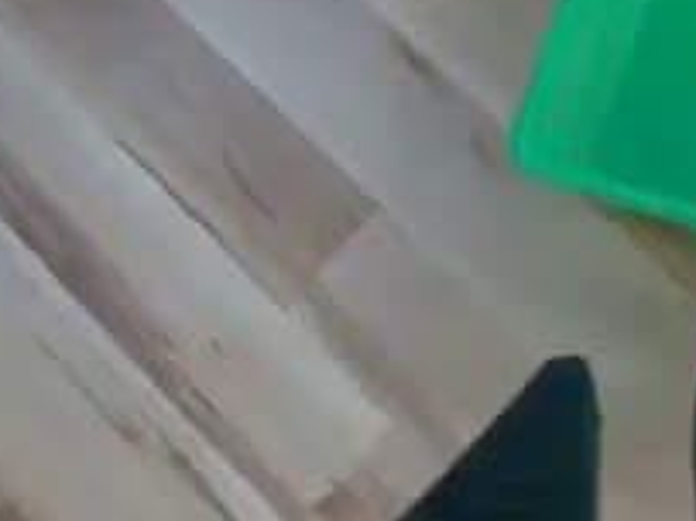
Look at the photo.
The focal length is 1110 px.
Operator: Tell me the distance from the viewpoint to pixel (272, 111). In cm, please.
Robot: 36.6
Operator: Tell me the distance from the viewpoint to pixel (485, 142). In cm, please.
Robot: 34.4
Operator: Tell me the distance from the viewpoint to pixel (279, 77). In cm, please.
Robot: 36.7
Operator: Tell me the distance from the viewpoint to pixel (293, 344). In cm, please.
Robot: 35.2
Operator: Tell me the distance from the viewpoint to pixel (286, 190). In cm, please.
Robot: 36.0
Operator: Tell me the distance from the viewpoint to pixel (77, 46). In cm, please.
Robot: 39.0
